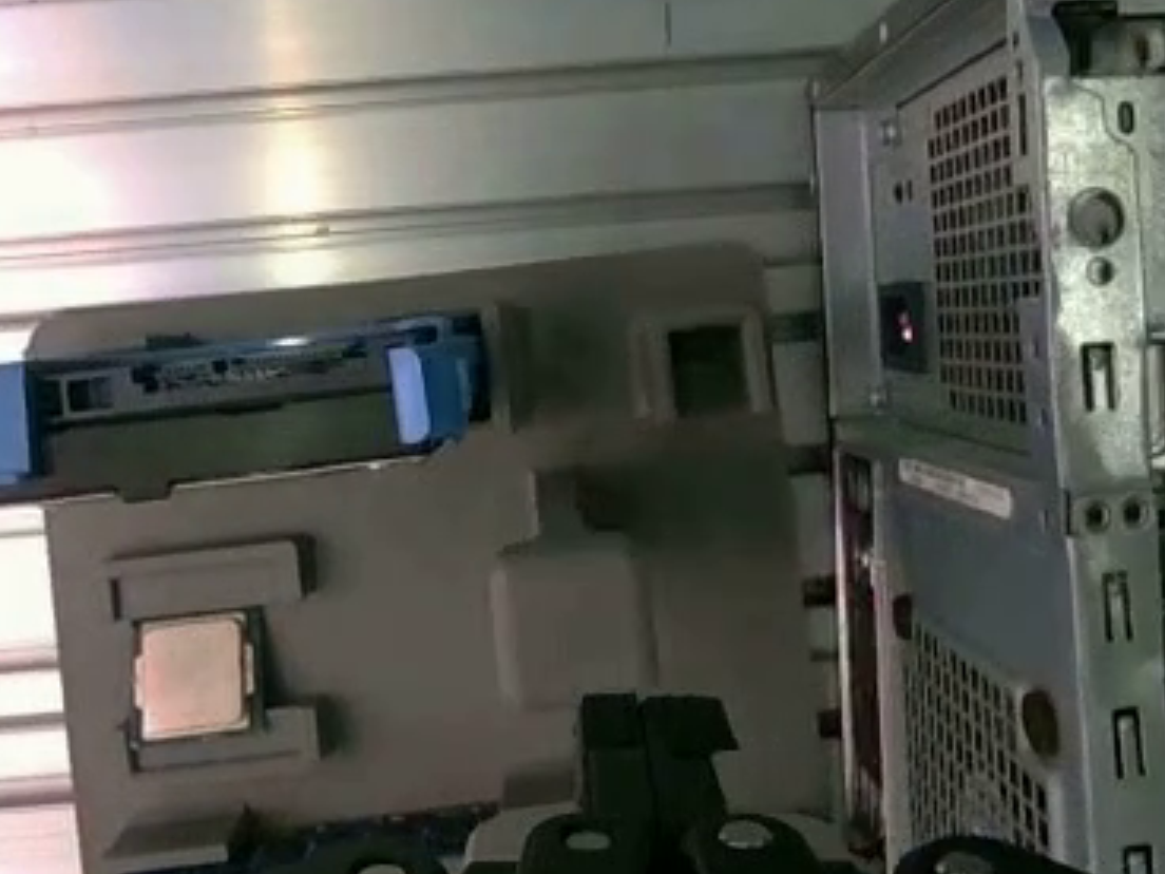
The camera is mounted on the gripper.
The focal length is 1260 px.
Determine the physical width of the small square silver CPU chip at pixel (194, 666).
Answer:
33 mm
